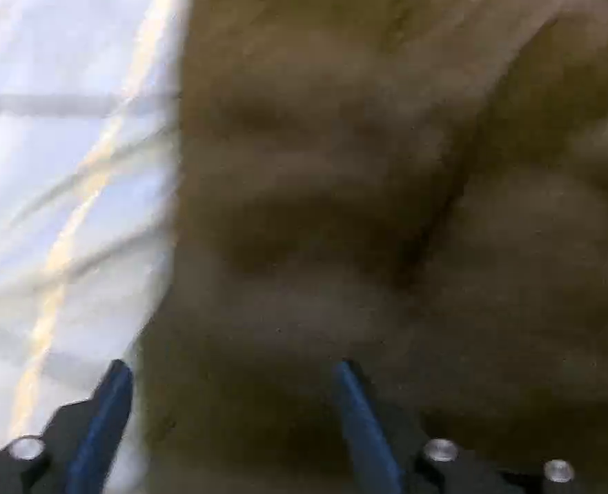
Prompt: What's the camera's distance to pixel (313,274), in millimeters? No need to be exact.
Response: It's roughly 172 mm from the lens.

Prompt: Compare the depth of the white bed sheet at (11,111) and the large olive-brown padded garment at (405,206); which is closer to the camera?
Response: The large olive-brown padded garment is closer.

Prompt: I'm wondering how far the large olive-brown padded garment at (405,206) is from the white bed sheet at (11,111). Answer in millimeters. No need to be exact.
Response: About 237 mm apart.

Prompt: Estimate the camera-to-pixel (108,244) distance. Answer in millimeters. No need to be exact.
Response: Pixel (108,244) sits about 201 mm away.

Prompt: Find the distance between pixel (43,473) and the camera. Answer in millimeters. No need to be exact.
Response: It's roughly 63 mm from the lens.

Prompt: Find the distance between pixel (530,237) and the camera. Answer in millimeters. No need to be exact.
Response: It's roughly 159 mm from the lens.

